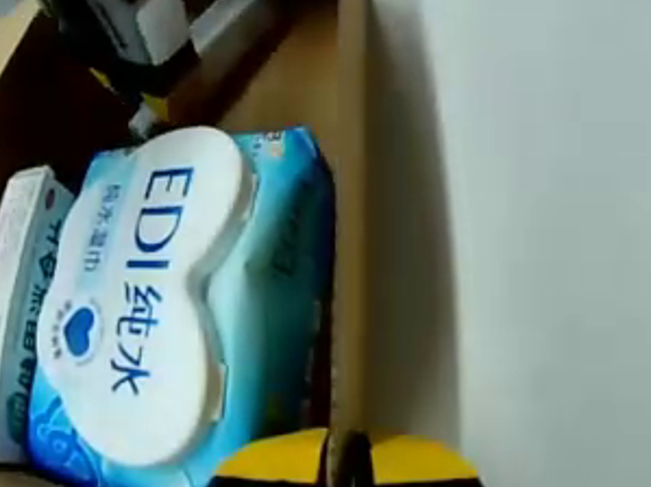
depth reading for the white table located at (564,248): 7 inches
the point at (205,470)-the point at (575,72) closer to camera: The point at (205,470)
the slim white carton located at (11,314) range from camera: 5 inches
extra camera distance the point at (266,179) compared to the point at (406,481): 3 inches
